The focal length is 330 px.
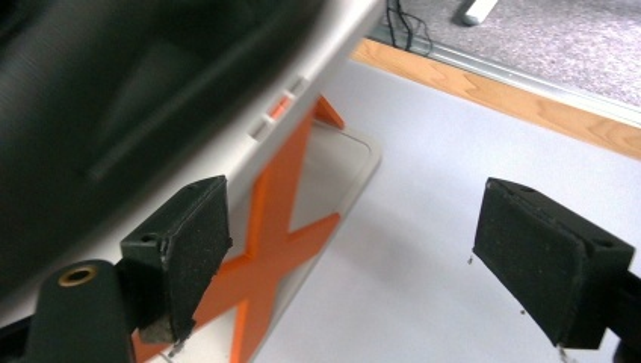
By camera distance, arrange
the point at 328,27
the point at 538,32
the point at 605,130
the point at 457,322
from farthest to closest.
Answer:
the point at 538,32
the point at 605,130
the point at 457,322
the point at 328,27

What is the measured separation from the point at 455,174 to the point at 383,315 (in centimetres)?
13.8

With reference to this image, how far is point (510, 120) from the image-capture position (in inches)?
12.23

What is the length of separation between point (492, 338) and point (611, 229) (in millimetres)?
131

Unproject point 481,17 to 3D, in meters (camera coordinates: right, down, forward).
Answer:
(0.595, -0.605, 1.192)

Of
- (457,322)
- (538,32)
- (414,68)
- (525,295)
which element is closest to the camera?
(525,295)

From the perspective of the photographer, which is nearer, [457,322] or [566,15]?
[457,322]

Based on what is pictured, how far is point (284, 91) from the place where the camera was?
13.9 centimetres

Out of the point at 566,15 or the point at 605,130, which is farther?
the point at 566,15

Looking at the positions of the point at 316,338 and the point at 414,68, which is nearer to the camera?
the point at 316,338

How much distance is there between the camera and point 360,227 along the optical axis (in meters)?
0.28

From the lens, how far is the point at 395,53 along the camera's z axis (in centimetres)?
39.5

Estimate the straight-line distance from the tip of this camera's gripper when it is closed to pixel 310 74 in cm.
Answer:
6.5

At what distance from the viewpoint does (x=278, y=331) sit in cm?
25.4

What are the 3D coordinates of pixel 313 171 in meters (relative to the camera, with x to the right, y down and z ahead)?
(-0.005, -0.010, 0.305)

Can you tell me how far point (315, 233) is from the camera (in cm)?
23.9

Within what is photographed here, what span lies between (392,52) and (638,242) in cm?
29.6

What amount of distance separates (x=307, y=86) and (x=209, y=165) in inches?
2.11

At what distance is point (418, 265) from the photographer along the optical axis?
10.40 inches

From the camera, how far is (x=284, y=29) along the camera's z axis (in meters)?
0.14

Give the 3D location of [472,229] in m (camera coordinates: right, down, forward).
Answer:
(0.127, 0.039, 0.272)

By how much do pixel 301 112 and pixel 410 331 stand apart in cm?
18.8

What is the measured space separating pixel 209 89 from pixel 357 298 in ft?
0.65

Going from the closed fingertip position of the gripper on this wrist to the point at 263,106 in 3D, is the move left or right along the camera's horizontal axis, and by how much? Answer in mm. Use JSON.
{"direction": "left", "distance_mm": 32}

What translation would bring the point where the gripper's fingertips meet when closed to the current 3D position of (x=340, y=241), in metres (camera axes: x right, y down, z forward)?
(0.010, 0.042, 0.169)

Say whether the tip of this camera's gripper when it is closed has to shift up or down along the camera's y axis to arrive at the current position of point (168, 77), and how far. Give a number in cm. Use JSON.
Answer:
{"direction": "up", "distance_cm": 4.5}

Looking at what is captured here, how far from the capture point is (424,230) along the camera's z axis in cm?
27.6
